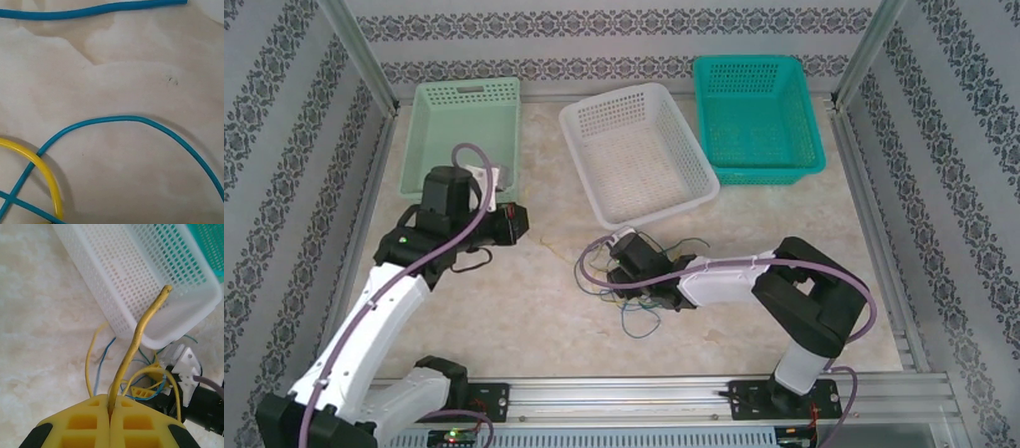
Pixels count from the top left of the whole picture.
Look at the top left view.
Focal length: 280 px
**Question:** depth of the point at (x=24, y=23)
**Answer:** 4.4 inches.

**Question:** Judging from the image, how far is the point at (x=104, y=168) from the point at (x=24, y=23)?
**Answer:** 2.6 inches.

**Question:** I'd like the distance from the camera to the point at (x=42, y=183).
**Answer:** 3.8 inches.

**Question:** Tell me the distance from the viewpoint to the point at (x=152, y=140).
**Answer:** 3.9 inches.

